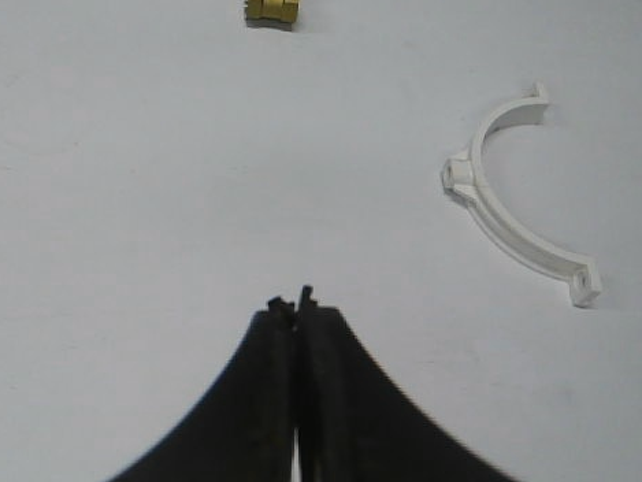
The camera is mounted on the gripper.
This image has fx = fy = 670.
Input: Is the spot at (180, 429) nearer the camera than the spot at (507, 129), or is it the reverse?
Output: The spot at (180, 429), by the look of it.
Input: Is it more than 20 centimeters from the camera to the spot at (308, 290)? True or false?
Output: true
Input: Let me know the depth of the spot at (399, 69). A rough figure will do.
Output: 45 centimeters, roughly.
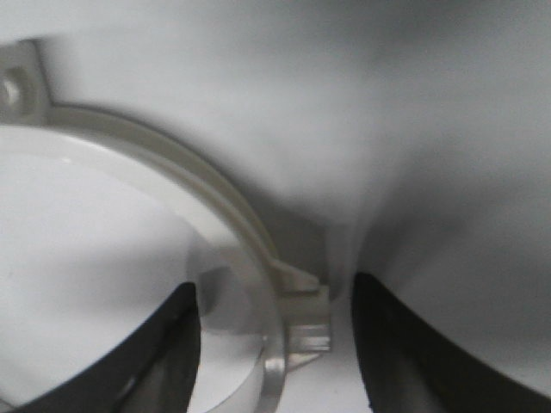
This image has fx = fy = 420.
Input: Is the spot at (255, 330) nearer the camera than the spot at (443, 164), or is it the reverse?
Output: The spot at (443, 164), by the look of it.
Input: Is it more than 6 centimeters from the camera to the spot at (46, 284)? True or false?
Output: true
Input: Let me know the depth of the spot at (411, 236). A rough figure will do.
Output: 11 centimeters, roughly.
